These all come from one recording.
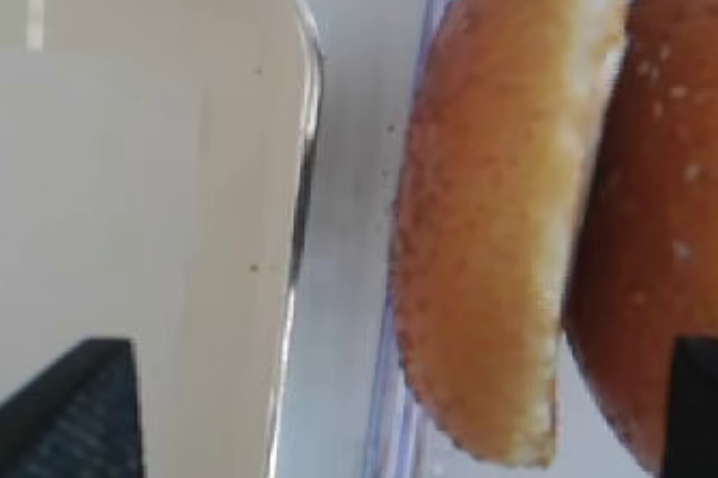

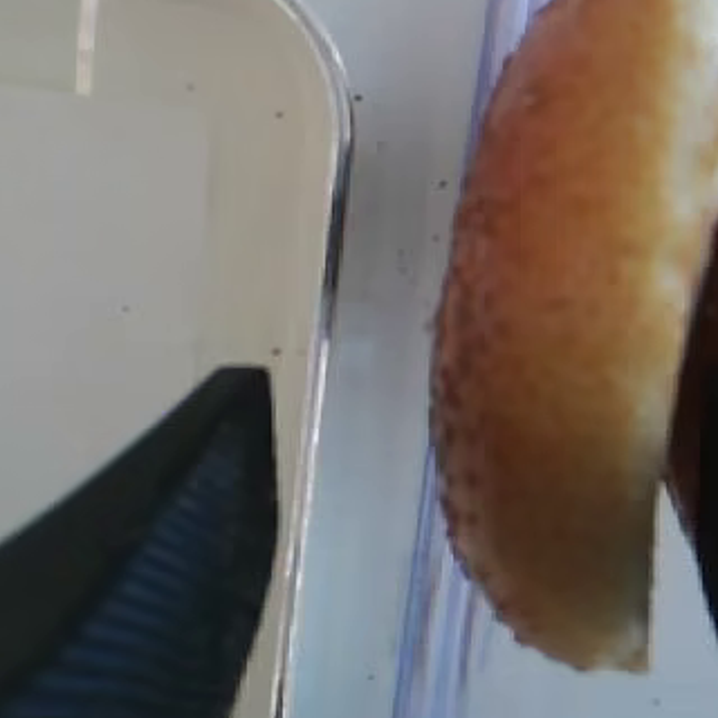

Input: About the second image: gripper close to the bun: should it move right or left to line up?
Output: right
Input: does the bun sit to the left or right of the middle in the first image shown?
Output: right
